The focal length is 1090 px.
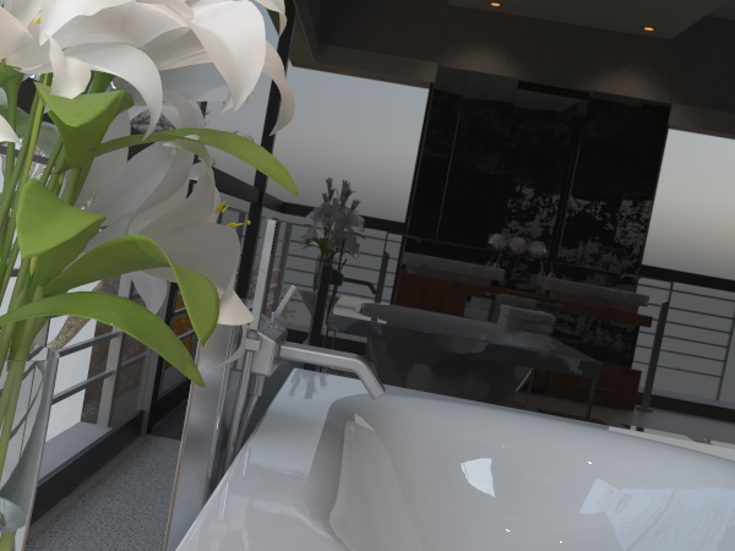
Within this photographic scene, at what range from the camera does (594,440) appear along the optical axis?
2.78 meters

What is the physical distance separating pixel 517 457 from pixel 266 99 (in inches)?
74.9

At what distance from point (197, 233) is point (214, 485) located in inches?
46.3

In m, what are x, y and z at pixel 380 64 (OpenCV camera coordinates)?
(0.05, -0.78, 4.08)

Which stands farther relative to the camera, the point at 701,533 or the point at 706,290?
the point at 706,290

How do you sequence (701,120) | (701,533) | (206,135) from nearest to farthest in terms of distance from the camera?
(206,135)
(701,533)
(701,120)

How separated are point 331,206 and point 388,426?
5.30ft

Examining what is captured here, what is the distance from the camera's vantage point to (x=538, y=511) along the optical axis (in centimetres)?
272

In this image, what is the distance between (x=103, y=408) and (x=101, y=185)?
4987 millimetres

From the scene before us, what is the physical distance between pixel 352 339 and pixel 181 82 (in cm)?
324

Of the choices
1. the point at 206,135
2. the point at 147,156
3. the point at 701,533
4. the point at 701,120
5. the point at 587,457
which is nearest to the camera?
the point at 206,135

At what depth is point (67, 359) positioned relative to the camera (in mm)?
3653

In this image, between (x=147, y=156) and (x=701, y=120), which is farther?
(x=701, y=120)

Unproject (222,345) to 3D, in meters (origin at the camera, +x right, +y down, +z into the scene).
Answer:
(-0.24, 0.12, 1.80)

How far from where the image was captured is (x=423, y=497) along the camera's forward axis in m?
2.63

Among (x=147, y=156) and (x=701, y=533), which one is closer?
(x=147, y=156)

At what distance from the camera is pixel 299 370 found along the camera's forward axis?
290 cm

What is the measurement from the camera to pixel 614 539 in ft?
8.78

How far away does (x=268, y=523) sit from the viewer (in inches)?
52.8

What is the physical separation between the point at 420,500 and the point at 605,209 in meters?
1.82

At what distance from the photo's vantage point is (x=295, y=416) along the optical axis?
216cm

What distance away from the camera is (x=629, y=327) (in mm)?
4103

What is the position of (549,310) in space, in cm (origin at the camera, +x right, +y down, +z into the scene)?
(67, 13, 410)
